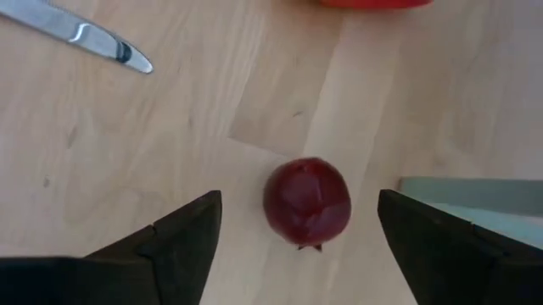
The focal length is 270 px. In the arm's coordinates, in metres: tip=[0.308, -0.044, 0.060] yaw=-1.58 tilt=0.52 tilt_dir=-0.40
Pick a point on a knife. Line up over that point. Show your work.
Knife: at (63, 19)
Where the gripper would land: (279, 195)
Offset right in the picture ≈ -0.121 m
Offset up in the picture ≈ 0.099 m
Picture right, in the arm's axes = (cos(yaw), sin(yaw)) = (cos(-1.58), sin(-1.58)) = (-0.009, -1.000)
Picture up, in the arm's axes = (-sin(yaw), cos(yaw)) = (1.000, -0.009)
Move = offset right * picture right + offset up * picture up = -0.121 * (-0.009, -1.000) + 0.099 * (1.000, -0.009) = (0.100, 0.120) m
Target = tip + move = (0.308, -0.044) + (0.100, 0.120) = (0.408, 0.076) m
Distance to move = sqrt(0.100^2 + 0.120^2) = 0.156 m
Already lined up (within 0.02 m)? 0.156 >= 0.02, so no
